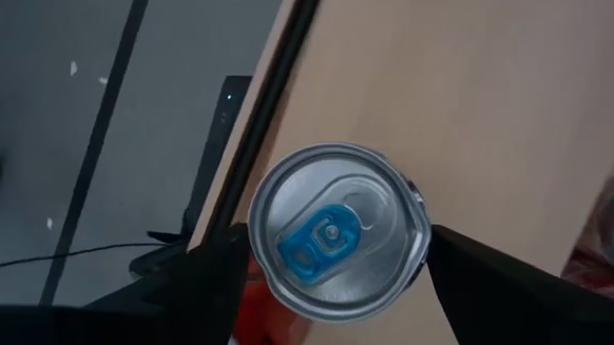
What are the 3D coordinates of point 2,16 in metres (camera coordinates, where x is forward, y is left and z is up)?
(1.528, 1.346, 0.689)

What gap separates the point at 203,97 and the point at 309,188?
132.3cm

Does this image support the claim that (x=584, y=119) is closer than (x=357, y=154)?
No

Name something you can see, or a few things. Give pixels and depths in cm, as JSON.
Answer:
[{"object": "canned beverage", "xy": [337, 232], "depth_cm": 10.1}]

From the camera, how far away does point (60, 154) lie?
1469 millimetres

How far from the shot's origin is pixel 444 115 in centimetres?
21.3

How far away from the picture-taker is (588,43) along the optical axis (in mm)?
192

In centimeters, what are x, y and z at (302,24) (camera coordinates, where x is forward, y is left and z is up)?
(37.9, 0.5, 16.2)

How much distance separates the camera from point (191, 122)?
1346mm

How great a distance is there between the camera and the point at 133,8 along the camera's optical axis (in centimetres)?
139.9

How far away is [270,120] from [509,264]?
1.111ft

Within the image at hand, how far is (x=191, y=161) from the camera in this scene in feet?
4.448

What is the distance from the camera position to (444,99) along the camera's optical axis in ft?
0.698

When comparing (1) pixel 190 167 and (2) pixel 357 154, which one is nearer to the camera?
(2) pixel 357 154

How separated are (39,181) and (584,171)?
1.872m

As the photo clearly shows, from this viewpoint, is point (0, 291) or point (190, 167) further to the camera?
point (0, 291)

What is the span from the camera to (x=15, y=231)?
154.8 centimetres

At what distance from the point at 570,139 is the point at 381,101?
111 mm
